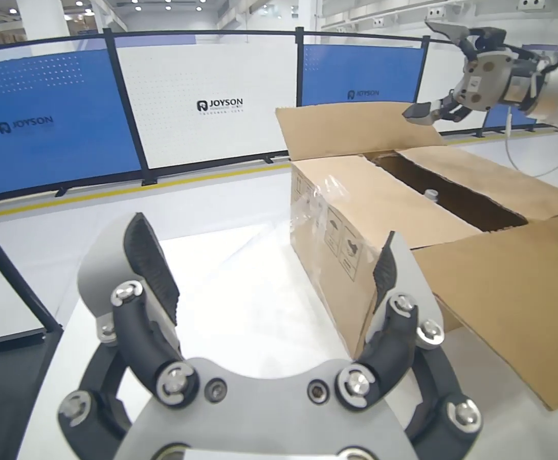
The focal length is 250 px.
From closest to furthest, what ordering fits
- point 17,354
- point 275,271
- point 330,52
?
1. point 275,271
2. point 17,354
3. point 330,52

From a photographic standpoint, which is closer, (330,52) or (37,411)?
(37,411)

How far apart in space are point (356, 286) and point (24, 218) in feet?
7.974

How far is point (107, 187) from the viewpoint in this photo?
2.087m

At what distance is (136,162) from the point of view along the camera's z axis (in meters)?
2.034

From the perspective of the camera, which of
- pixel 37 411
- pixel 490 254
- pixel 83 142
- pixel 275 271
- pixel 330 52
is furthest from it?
pixel 330 52

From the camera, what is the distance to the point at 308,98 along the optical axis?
7.605 ft

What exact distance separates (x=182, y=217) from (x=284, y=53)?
1647 millimetres

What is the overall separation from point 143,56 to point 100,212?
121.8 cm

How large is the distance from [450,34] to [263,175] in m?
2.037

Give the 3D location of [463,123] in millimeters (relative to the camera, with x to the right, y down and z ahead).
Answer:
(2417, -1392, 3150)

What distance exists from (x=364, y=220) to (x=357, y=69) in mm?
2677

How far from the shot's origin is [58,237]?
1465mm

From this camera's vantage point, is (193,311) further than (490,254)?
Yes

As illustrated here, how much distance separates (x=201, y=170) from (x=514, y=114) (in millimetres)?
4418

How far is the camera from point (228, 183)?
7.025 feet

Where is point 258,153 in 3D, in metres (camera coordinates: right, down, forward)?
(-0.208, -0.780, 2.432)

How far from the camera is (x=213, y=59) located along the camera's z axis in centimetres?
184.7

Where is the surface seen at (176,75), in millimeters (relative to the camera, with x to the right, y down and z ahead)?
(-811, -1230, 1813)

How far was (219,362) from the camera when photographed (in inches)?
11.25

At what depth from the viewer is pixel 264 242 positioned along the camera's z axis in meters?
0.467

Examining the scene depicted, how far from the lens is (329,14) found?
5412 mm
